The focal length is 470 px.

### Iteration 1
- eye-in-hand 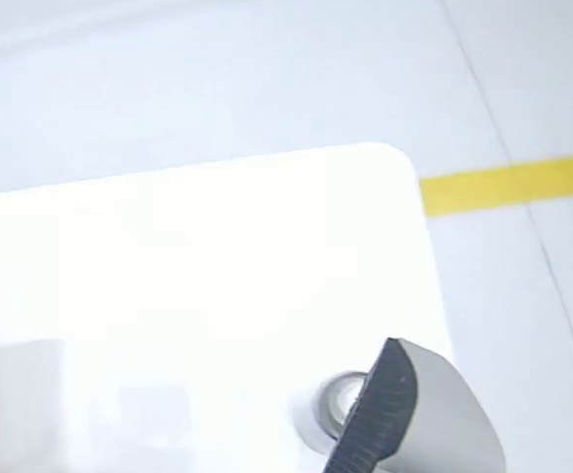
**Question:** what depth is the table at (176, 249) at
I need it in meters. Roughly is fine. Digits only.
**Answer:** 0.41

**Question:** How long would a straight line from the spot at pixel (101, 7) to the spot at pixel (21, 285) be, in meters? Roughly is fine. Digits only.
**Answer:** 1.28


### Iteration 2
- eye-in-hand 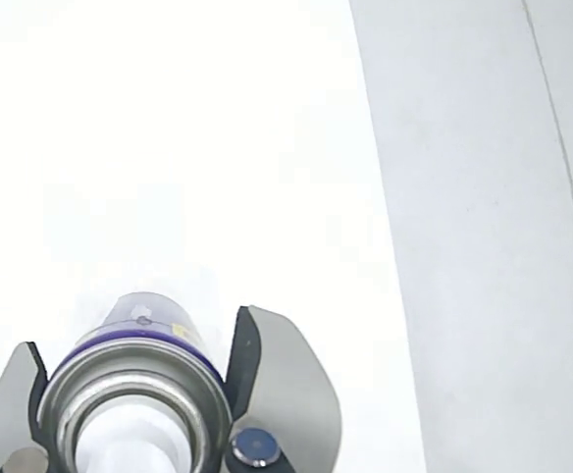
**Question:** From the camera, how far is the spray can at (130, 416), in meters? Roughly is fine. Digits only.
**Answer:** 0.08


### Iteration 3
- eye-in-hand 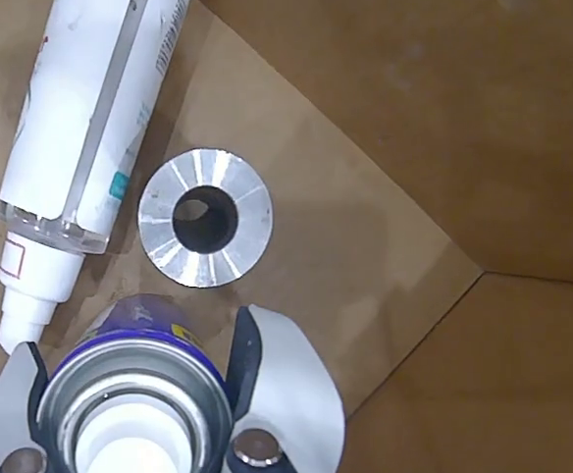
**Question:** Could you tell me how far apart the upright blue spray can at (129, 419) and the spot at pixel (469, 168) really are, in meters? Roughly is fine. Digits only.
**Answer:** 0.12

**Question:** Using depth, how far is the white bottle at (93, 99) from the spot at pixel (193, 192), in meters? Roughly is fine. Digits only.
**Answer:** 0.05


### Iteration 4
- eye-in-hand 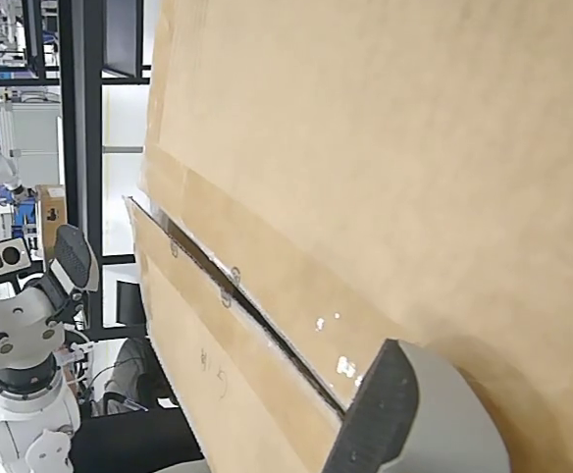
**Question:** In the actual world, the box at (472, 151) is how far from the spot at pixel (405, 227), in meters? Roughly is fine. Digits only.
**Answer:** 0.02

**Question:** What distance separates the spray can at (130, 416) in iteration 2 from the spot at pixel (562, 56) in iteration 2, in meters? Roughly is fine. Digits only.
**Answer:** 0.99

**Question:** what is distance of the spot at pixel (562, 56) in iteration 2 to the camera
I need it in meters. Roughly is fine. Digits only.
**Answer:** 0.90


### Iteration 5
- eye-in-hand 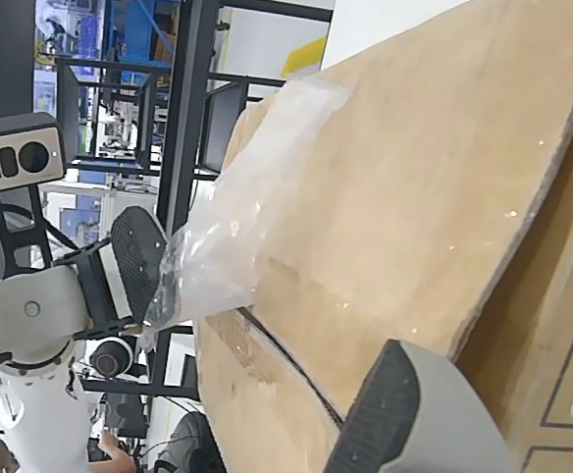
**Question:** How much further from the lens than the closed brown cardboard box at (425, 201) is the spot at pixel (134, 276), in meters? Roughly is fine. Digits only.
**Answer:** 0.08

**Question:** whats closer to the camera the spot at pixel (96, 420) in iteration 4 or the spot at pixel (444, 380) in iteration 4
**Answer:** spot at pixel (444, 380) in iteration 4

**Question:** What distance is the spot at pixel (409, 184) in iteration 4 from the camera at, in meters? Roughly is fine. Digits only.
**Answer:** 0.11

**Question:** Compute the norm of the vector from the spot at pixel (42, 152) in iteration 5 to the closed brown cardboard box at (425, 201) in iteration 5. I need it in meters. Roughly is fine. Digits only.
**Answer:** 0.22

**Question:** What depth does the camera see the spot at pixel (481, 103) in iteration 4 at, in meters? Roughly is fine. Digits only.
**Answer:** 0.09

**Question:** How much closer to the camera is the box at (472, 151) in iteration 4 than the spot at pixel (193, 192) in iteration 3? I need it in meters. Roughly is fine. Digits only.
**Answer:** 0.08

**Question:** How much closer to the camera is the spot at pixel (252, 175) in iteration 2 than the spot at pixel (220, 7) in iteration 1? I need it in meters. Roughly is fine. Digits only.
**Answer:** 1.19

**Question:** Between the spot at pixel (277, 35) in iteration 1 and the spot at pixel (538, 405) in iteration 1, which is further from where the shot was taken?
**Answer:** spot at pixel (277, 35) in iteration 1

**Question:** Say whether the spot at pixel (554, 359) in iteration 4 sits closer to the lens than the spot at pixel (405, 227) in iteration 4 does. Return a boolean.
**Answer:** true

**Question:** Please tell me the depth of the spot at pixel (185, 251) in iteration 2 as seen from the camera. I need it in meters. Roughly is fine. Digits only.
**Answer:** 0.22

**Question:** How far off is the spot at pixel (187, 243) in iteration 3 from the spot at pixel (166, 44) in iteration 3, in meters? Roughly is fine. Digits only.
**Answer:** 0.07

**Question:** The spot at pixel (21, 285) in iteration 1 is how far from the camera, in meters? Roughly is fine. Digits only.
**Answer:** 0.38

